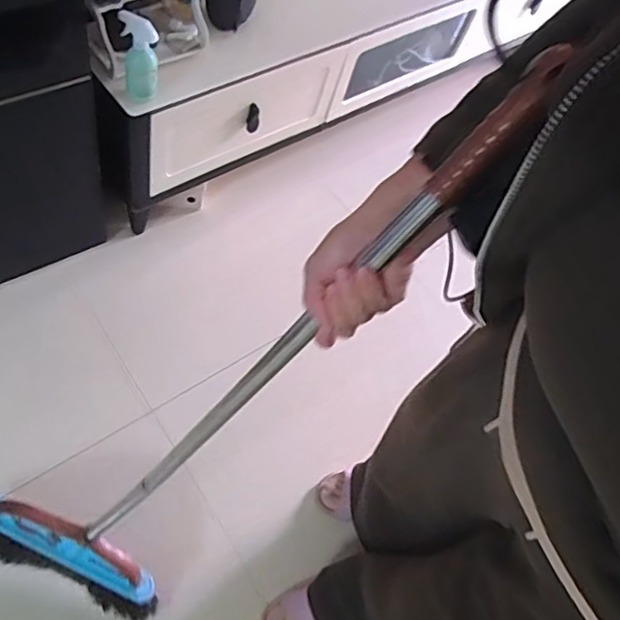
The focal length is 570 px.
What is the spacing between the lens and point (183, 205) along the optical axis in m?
1.536

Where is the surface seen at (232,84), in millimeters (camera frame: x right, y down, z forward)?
(-185, -528, 1271)

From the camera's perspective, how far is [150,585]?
0.994 meters

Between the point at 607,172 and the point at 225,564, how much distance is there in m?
1.161

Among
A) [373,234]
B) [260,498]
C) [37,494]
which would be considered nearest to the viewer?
[373,234]

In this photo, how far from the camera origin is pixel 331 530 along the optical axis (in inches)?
50.21

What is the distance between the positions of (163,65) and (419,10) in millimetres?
795

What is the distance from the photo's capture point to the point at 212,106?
126.9cm

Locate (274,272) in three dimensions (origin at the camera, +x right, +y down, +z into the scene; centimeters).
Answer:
(-11.5, -11.6, 168.6)

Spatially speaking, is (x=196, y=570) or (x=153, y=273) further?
(x=153, y=273)

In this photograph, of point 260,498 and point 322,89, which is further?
point 322,89

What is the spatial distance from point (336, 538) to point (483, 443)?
937mm

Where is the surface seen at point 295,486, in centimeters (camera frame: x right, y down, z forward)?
(-4.3, 36.7, 124.5)

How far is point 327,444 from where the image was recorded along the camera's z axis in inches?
49.32

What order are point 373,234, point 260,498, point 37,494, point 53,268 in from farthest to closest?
point 53,268 > point 260,498 > point 37,494 > point 373,234

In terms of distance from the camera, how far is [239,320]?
5.331 ft

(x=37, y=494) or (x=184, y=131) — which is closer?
(x=37, y=494)

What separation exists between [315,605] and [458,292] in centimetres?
74.3

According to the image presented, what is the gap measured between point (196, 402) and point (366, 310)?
869 mm

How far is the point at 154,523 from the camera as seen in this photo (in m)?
1.133

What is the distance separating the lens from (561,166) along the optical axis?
0.223 meters

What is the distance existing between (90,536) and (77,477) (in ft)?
0.939

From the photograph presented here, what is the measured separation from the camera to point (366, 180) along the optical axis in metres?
1.891
